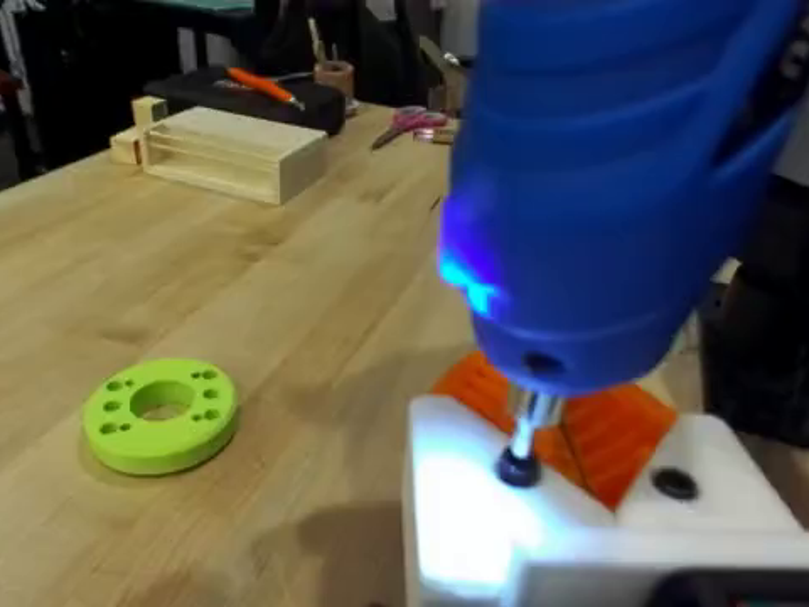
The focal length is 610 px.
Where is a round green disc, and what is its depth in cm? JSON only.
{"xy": [159, 412], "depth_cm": 38.8}
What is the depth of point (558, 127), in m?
0.098
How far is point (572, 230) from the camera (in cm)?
10.5
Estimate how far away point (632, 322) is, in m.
0.116
